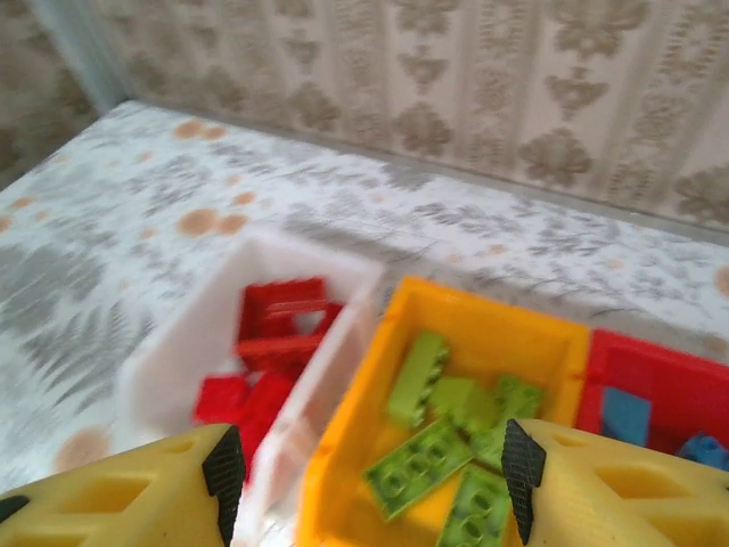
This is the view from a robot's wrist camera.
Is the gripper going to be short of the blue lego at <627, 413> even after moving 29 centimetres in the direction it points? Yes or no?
No.
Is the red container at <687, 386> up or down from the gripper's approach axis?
Down.
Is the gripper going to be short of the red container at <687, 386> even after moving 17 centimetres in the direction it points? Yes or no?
No.
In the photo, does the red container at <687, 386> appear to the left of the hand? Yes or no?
No.
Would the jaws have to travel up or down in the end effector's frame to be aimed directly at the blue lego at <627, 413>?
Down.
